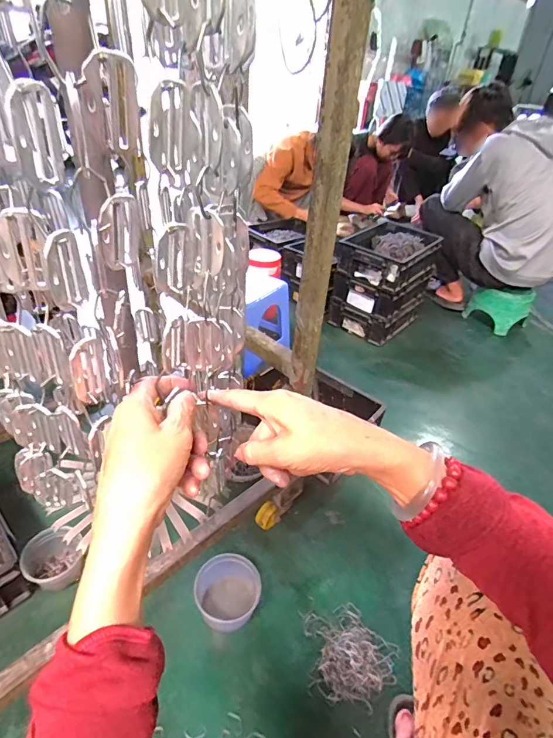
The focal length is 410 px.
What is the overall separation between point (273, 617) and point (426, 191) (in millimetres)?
2399

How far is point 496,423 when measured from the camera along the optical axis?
1.17 meters

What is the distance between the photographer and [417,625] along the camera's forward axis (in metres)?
0.45

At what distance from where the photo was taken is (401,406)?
1.27 meters

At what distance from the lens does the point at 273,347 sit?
68.6cm

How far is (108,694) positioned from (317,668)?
1.887 ft

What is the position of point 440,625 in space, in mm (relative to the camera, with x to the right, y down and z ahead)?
(175, 272, 433)

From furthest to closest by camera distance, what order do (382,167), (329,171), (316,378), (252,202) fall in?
(382,167)
(252,202)
(316,378)
(329,171)

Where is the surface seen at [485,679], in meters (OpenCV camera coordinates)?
(0.201, 0.299, 0.393)

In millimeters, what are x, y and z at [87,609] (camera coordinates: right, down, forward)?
(-106, 135, 229)

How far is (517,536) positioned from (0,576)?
2.529ft

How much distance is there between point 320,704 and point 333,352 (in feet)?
3.39

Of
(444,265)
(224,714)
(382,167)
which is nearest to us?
(224,714)

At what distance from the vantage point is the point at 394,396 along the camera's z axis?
1299 millimetres

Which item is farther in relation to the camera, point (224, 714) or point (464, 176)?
point (464, 176)

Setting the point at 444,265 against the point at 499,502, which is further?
the point at 444,265

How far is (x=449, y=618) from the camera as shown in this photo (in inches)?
16.95

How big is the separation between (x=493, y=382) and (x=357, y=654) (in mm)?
978

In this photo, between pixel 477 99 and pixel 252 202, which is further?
pixel 252 202

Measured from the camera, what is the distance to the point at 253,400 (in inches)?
12.87

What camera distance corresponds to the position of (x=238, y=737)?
1.959 feet

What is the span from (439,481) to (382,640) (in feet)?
1.92

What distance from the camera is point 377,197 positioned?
235.5 centimetres
